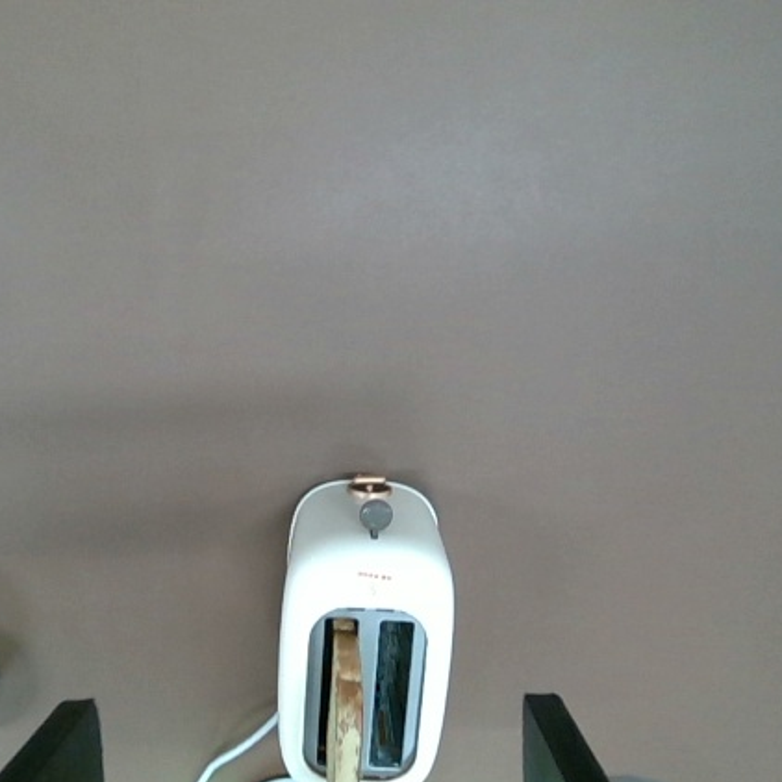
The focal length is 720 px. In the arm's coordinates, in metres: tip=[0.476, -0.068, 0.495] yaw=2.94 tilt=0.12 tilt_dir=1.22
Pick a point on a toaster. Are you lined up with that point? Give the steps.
Toaster: pixel (369, 640)
Spot straight below the gripper: (352, 387)
Offset right in the image ~ 0.014 m
Offset up in the image ~ -0.169 m
Image right, in the arm's axes = (cos(yaw), sin(yaw)) = (cos(2.94), sin(2.94)) = (-0.980, 0.200)
Image up, in the arm's axes = (-sin(yaw), cos(yaw)) = (-0.200, -0.980)
Move = offset right * image right + offset up * image up = 0.014 * (-0.980, 0.200) + (-0.169) * (-0.200, -0.980) = (0.020, 0.168) m
Goal = tip + move = (0.476, -0.068) + (0.020, 0.168) = (0.496, 0.100) m
Length of the move = sqrt(0.020**2 + 0.168**2) = 0.169 m
Lined up (within 0.02 m)? 0.169 >= 0.02, so no
